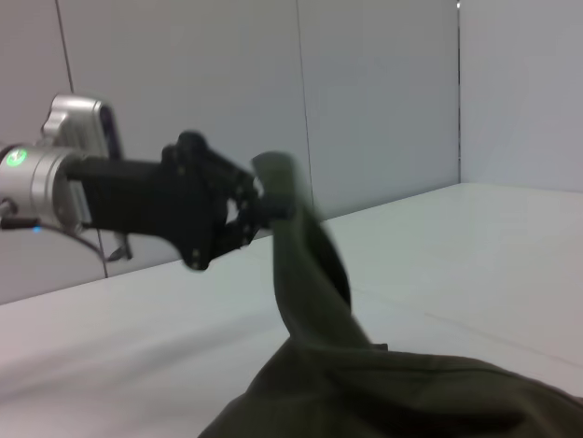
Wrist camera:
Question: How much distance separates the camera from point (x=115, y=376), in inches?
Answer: 21.0 in.

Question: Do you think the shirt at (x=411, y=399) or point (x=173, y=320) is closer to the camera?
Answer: The shirt at (x=411, y=399).

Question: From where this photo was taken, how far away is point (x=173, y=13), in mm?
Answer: 846 mm.

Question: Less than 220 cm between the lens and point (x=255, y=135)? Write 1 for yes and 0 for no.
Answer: 1

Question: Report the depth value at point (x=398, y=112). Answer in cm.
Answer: 112.8 cm.

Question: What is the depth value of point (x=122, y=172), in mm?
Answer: 420 mm.

